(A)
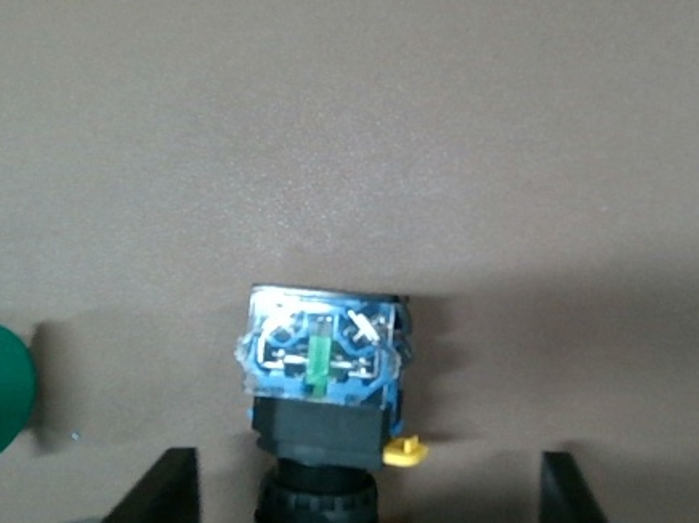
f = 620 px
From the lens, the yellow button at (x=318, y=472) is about 0.141m away.
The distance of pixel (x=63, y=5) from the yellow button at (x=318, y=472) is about 0.154m.
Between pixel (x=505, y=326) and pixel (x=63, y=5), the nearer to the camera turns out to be pixel (x=505, y=326).
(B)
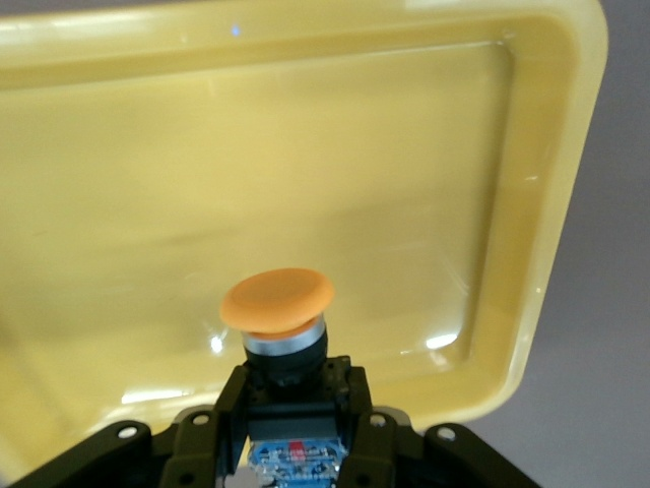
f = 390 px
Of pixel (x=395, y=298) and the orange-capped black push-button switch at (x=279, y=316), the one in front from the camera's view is the orange-capped black push-button switch at (x=279, y=316).
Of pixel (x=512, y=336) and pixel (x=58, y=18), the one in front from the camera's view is pixel (x=58, y=18).
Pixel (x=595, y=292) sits 0.276m from the camera.
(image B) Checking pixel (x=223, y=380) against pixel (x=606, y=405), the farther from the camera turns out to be pixel (x=606, y=405).
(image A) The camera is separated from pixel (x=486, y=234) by 0.160m.
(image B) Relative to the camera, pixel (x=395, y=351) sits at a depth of 0.277m.
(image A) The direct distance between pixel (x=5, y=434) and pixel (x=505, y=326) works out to 0.137m.
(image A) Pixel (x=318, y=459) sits 0.139m from the camera.
